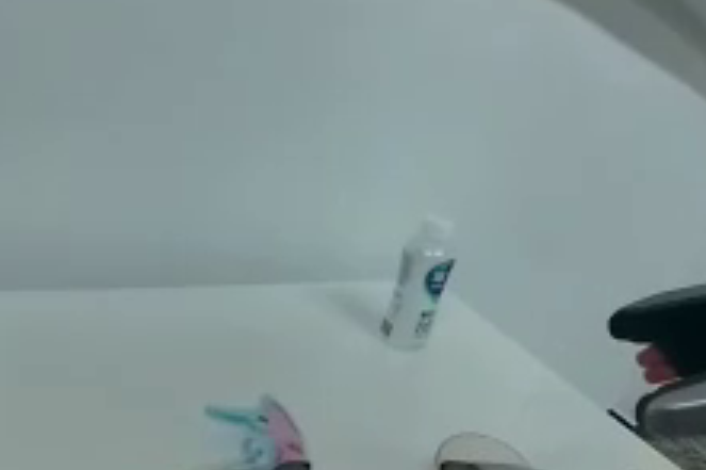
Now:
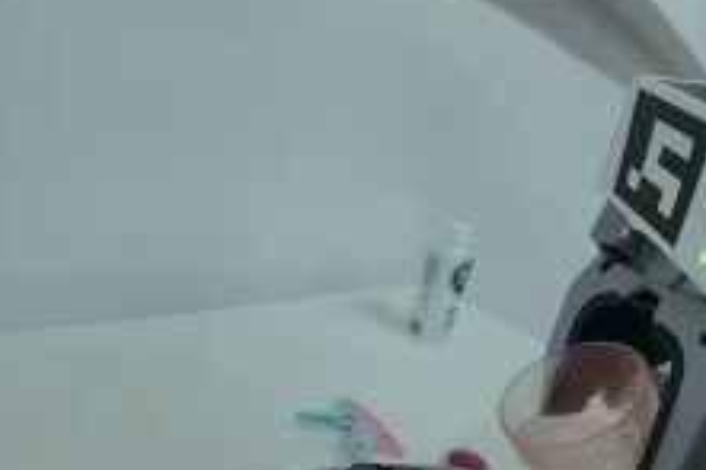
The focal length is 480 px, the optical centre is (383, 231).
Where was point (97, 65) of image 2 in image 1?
[65, 36]
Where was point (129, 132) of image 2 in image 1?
[97, 104]
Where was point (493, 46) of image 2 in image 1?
[520, 28]
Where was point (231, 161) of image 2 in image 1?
[205, 137]
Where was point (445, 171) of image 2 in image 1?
[457, 161]
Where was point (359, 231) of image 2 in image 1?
[351, 219]
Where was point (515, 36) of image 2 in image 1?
[548, 19]
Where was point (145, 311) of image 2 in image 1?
[113, 282]
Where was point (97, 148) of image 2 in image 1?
[64, 118]
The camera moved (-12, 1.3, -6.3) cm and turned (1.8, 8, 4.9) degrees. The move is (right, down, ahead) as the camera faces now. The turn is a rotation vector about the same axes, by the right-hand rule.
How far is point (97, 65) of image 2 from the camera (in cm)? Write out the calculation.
In image 1: (65, 36)
Lens distortion: too large to triangulate
Estimated depth ≈ 48.5 cm
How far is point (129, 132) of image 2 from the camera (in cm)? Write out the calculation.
In image 1: (97, 104)
Lens distortion: too large to triangulate
Estimated depth ≈ 53.3 cm
